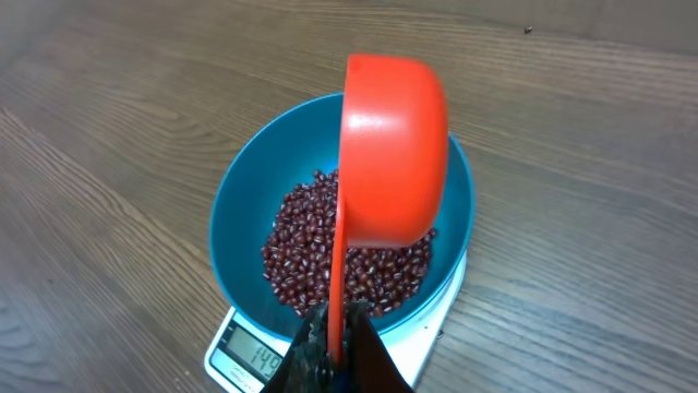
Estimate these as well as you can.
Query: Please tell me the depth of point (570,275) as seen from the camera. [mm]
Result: 257 mm
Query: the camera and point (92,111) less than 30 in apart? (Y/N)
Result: Y
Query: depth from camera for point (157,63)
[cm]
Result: 53.3 cm
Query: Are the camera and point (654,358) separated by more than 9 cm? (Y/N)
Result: Y
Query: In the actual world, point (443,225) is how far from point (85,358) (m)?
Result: 0.354 m
